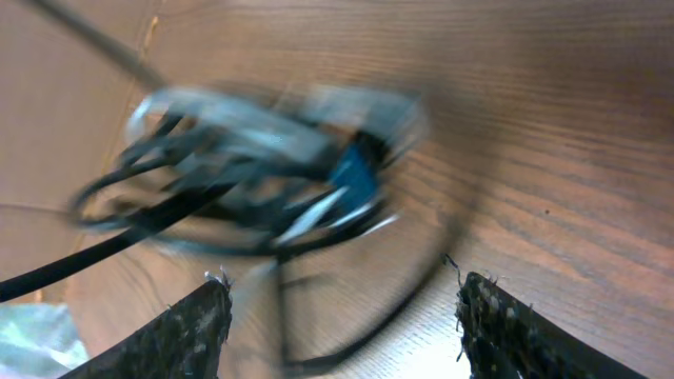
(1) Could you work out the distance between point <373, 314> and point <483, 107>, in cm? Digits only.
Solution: 18.6
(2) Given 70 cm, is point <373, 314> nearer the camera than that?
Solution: yes
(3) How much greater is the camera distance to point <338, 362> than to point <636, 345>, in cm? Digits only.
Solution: 11.1
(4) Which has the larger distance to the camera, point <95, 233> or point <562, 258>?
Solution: point <95, 233>
